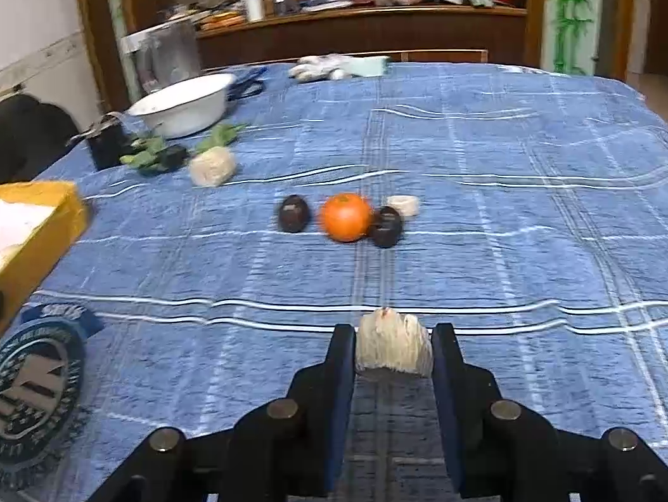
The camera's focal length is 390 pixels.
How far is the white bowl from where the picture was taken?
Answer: 41.0 centimeters
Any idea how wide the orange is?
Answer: 3.4 centimeters
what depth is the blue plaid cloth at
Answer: 23.1 centimeters
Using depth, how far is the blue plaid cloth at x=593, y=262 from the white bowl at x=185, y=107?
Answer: 45.6 centimeters
